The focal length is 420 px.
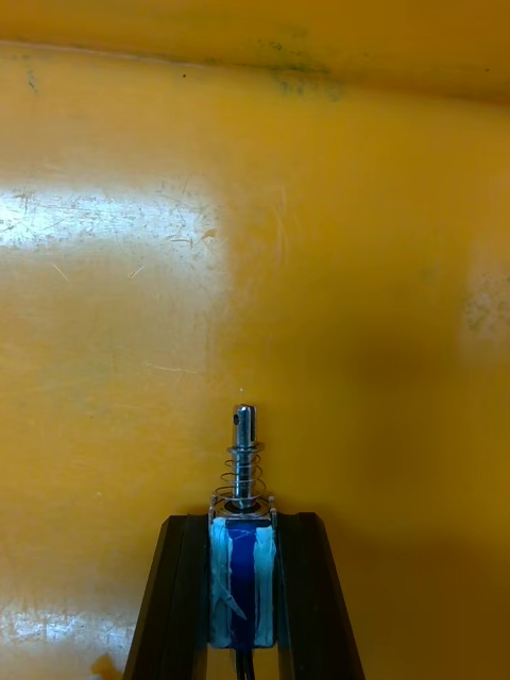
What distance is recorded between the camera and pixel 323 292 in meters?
0.106

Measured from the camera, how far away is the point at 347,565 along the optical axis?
0.108 m

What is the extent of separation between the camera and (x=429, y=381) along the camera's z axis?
107 millimetres

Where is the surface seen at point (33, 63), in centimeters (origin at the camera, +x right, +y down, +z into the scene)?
(-5.2, -6.6, 10.2)

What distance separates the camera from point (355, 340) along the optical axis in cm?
10.7

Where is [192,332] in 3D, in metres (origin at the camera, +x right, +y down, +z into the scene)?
(-0.013, 0.001, 0.106)

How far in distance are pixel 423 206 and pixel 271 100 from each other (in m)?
0.047

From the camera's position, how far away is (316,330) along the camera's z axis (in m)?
0.106

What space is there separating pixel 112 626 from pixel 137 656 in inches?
2.05

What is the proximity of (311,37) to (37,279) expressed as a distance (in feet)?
0.283

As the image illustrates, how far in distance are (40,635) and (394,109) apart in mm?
162

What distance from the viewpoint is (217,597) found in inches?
3.53

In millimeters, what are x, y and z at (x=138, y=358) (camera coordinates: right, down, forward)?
(-27, 7, 105)

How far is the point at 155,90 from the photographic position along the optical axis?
10.3cm

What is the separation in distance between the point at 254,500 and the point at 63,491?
0.049 metres

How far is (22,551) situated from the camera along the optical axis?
0.348 feet

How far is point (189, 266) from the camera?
0.105 meters

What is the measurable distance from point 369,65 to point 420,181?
30mm
